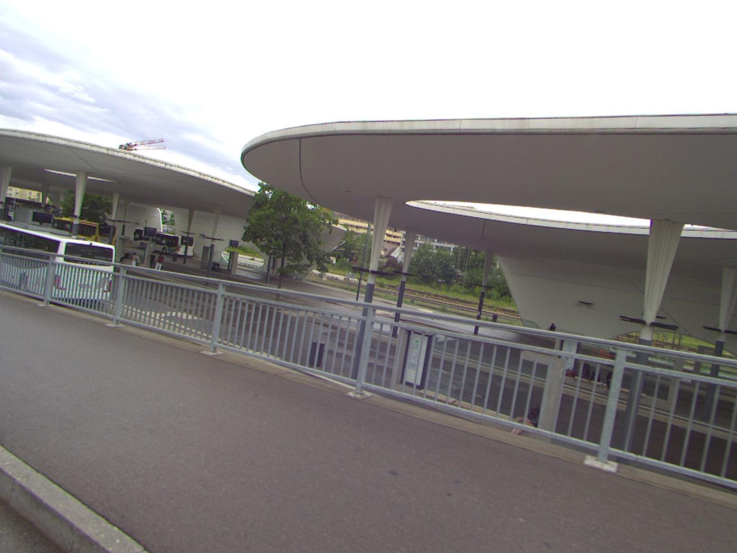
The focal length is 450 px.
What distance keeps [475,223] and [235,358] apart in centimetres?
1342

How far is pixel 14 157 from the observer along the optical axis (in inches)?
1130

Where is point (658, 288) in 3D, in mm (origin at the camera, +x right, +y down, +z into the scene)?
(7882, 301, 11975)

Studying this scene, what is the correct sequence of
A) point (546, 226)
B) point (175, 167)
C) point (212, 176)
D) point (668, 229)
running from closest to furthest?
point (668, 229)
point (546, 226)
point (175, 167)
point (212, 176)

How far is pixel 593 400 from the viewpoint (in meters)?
20.0

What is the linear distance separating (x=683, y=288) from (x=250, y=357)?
35838 mm

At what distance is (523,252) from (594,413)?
1498 cm

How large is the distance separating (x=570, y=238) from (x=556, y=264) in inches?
732

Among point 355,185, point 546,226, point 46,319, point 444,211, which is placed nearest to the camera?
point 46,319

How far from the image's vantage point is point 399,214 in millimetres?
24330

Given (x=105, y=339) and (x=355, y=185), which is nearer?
(x=105, y=339)

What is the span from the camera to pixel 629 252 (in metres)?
21.3

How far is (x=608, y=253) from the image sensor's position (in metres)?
22.3

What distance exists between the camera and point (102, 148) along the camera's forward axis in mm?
24559

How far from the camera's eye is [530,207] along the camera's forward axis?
1390cm

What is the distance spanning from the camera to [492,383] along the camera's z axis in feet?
68.0

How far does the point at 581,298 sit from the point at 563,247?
20261 mm

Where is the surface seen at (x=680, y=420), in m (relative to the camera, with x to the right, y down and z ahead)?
(13.12, 5.81, 18.32)

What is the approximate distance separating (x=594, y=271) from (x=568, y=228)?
20.8 meters

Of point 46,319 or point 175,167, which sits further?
point 175,167

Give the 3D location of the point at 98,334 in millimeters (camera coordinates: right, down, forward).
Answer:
(-4000, 836, 6942)

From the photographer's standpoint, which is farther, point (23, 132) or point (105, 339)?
point (23, 132)

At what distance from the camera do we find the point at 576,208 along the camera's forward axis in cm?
1251
